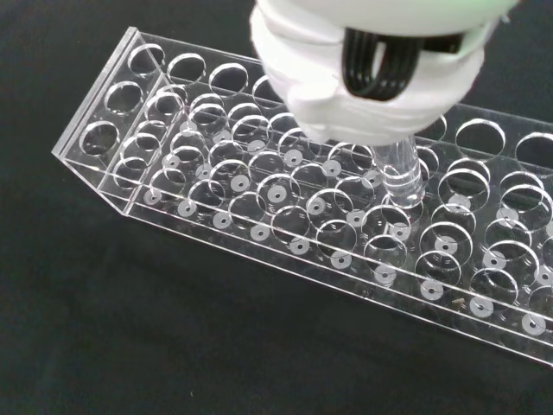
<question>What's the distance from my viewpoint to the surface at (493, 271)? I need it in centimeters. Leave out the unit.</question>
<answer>25.6</answer>
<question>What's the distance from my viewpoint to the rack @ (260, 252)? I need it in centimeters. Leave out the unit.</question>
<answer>28.7</answer>
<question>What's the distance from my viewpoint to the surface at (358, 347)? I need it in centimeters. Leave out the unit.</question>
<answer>25.9</answer>
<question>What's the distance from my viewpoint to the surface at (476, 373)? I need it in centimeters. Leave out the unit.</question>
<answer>24.5</answer>
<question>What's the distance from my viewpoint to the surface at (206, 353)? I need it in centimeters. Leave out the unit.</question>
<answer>27.2</answer>
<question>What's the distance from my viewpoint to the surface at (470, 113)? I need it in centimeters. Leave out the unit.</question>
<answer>22.2</answer>
